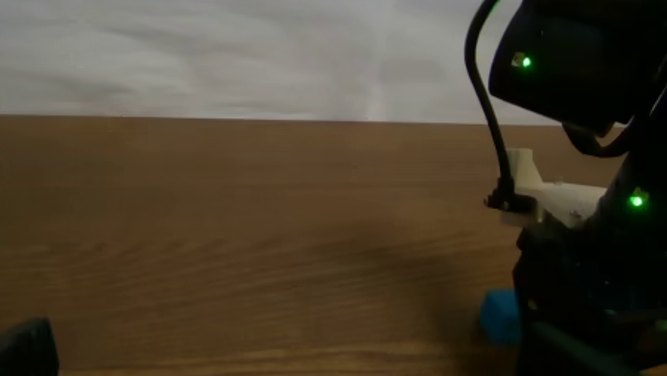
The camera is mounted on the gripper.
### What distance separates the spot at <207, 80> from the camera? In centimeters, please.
approx. 59.8 centimeters

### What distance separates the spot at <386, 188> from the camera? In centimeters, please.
approx. 52.7 centimeters

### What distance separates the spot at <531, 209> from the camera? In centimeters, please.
approx. 31.5 centimeters

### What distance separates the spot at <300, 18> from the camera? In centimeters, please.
approx. 58.7 centimeters

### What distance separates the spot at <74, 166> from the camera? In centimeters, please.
approx. 47.0 centimeters

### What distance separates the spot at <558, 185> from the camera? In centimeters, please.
approx. 31.5 centimeters

